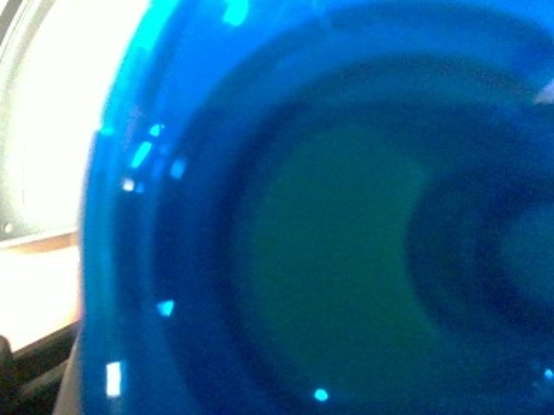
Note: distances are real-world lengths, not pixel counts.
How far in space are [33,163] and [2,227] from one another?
36 millimetres

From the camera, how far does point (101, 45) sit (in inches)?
7.80

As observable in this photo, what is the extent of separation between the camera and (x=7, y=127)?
0.19 m

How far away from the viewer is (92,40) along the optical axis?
0.20 metres

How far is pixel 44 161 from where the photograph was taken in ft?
0.62

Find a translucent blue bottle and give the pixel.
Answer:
(366, 215)

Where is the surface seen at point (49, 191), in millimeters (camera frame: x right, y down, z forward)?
(-118, -9, 186)

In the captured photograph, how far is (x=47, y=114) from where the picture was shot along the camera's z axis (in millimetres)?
191

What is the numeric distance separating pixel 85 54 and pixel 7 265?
11.9cm

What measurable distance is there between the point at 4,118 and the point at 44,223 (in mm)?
62

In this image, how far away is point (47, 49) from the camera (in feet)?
0.64

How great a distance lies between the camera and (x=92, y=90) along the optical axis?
0.639ft

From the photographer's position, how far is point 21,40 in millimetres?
194

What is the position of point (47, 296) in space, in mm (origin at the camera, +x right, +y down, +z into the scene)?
(-115, 45, 180)
